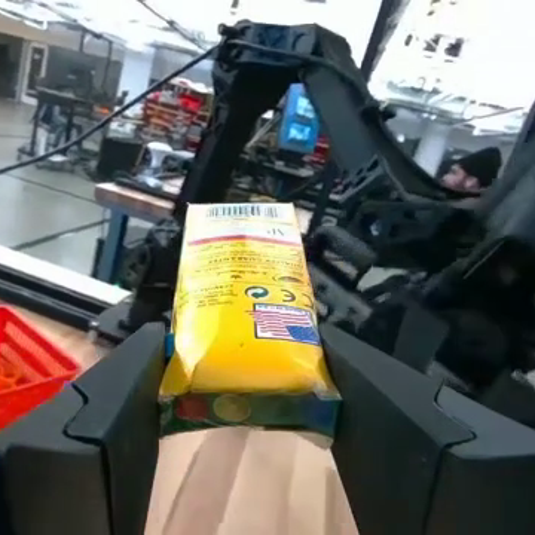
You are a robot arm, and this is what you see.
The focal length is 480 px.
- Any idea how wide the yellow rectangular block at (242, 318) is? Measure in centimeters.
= 3.0
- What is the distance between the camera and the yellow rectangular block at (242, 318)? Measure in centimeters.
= 9.9
